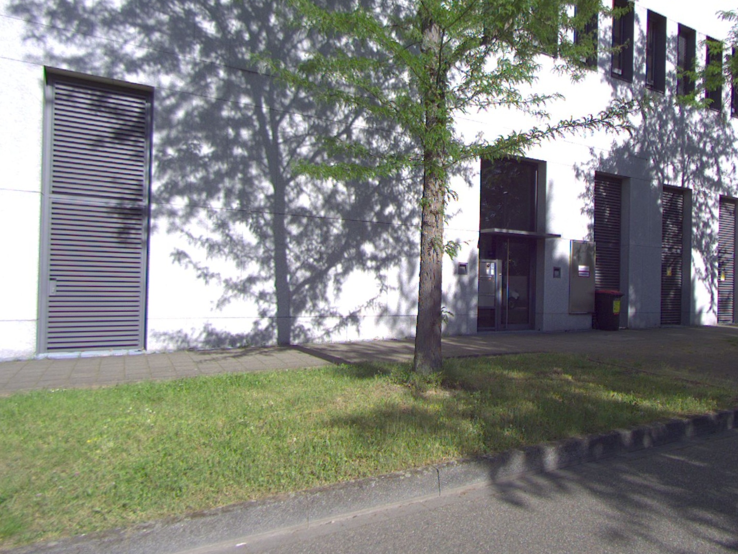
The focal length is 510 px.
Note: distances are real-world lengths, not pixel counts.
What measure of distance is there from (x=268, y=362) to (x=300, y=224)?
332cm

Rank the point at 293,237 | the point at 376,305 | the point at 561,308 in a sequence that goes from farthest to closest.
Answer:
the point at 561,308 → the point at 376,305 → the point at 293,237

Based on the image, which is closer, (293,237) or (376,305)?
(293,237)

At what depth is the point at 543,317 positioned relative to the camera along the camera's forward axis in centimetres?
1280

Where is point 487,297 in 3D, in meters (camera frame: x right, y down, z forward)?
(2.98, 0.49, 12.50)

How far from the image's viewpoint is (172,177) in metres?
9.15

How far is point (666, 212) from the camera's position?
49.9 feet

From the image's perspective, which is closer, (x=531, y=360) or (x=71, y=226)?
(x=531, y=360)

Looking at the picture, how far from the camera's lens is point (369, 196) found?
10692mm

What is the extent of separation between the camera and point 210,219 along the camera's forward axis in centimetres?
945

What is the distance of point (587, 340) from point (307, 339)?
5816mm

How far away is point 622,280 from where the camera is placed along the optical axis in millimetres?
14167

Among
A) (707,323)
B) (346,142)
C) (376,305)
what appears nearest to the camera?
(346,142)

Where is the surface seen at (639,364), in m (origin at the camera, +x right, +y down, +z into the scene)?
(4.48, 1.39, 8.01)

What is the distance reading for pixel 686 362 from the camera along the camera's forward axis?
8361mm

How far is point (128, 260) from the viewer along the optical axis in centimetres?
922

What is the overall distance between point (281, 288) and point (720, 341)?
9.60m

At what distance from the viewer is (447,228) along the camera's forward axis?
37.7 feet

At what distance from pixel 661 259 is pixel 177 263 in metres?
13.8

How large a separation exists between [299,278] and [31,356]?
430cm

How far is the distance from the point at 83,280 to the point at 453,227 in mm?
7227

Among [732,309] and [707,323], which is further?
[732,309]

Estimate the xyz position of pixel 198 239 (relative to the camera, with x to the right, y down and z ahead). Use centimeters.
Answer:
(-298, -64, 934)
